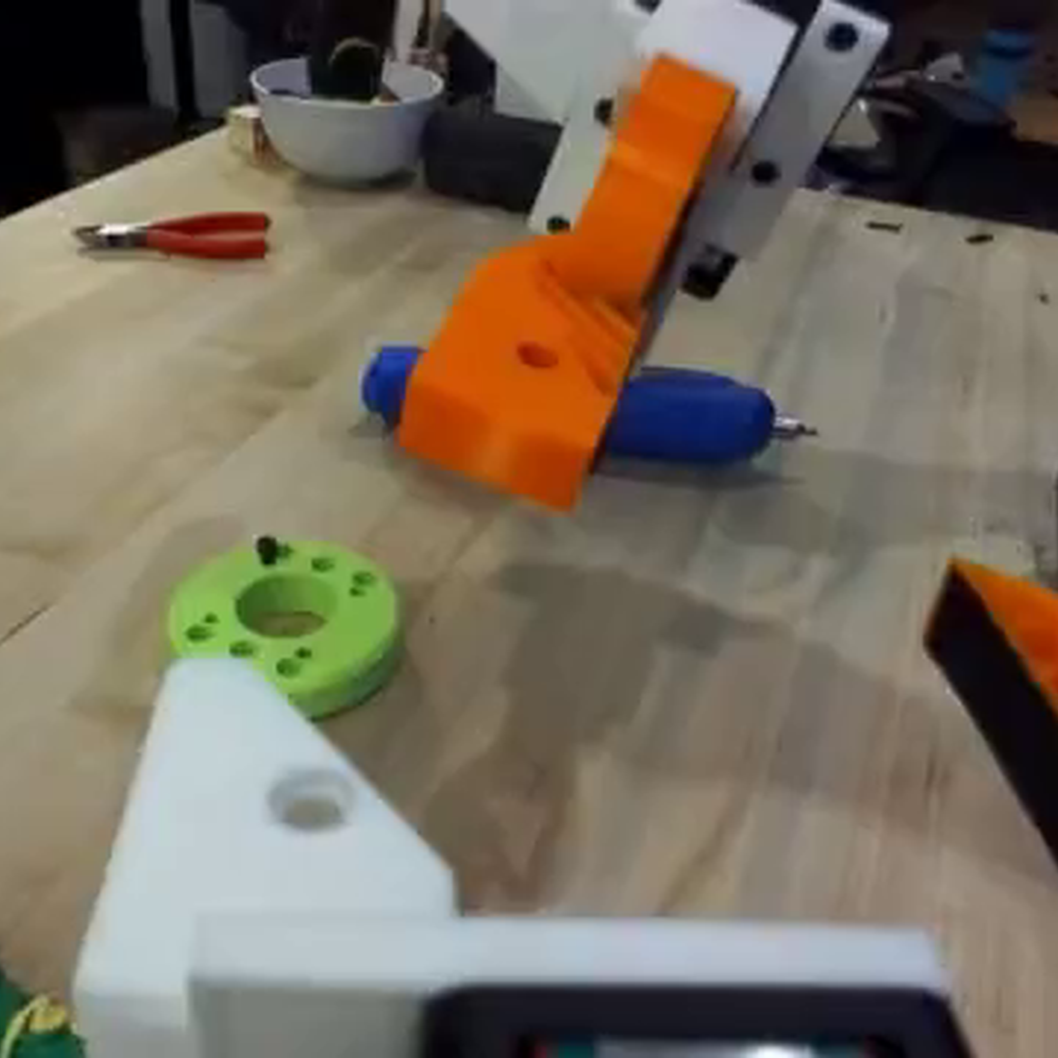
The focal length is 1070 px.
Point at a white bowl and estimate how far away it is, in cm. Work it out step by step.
Pixel: (345, 142)
Edge pixels: (261, 118), (423, 123)
Size in pixels = sqrt((423 - 261)^2 + (123 - 118)^2) = 162 px
True size ≈ 12.5 cm
Distance = focal length * true size / size in pixels = 1070 * 12.5 / 162 = 82.6 cm
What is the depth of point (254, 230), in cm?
76.1
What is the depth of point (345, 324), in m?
0.655
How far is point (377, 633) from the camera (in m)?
0.399
